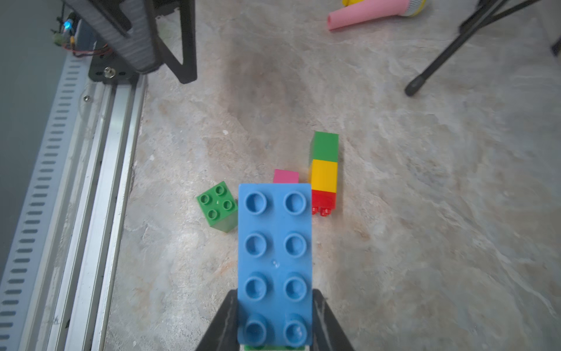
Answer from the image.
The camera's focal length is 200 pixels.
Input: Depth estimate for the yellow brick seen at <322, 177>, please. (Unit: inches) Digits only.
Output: 10.0
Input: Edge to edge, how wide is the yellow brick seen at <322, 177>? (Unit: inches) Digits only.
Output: 1.4
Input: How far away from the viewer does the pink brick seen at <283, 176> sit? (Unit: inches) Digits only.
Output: 10.0
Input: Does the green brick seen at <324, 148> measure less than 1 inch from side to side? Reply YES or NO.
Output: NO
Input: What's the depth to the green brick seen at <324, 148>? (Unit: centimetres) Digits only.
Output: 26.4
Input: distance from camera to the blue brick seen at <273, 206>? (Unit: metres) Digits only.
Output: 0.087
